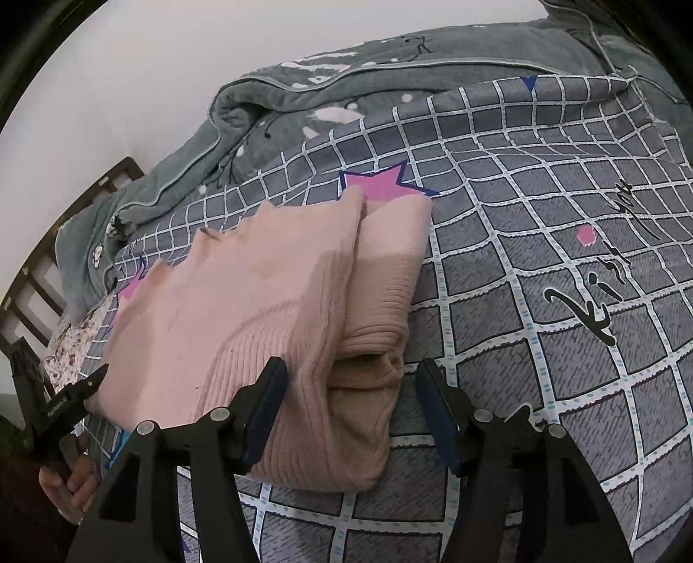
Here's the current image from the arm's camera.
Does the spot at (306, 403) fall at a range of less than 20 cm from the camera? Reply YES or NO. YES.
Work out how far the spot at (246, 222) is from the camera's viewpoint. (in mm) Roughly 297 mm.
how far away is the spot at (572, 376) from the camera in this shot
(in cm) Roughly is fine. Roughly 8 cm.
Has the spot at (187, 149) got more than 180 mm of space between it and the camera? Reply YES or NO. YES.
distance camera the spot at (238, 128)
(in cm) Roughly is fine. Roughly 36 cm.
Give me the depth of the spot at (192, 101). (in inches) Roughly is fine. Roughly 24 in.
